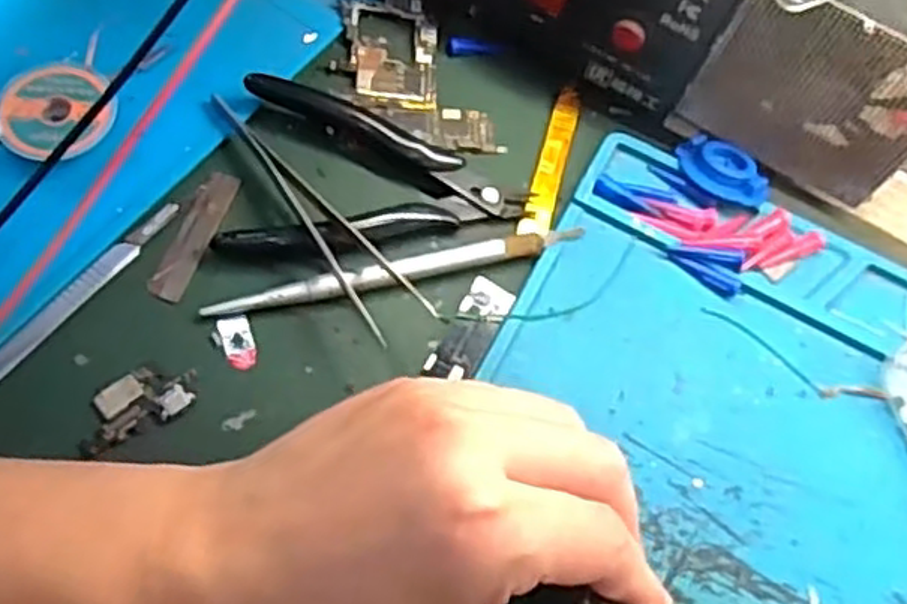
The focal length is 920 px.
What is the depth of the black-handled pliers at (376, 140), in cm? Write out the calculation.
Edge pixels: (243, 81), (503, 216)
True span across the view ~ 11.3 cm
Span in pixels = sqrt((503 - 243)**2 + (216 - 81)**2) = 293 px
Distance = focal length * true span / span in pixels = 920 * 11.3 / 293 = 35.5 cm
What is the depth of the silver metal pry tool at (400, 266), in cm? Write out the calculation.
Edge pixels: (197, 315), (582, 233)
True span across the view ~ 14.4 cm
Span in pixels = sqrt((582 - 197)**2 + (315 - 233)**2) = 394 px
Distance = focal length * true span / span in pixels = 920 * 14.4 / 394 = 33.6 cm
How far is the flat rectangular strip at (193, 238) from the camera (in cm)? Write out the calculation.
Edge pixels: (226, 174), (160, 300)
True span across the view ~ 5.3 cm
Span in pixels = sqrt((226 - 160)**2 + (300 - 174)**2) = 142 px
Distance = focal length * true span / span in pixels = 920 * 5.3 / 142 = 34.3 cm
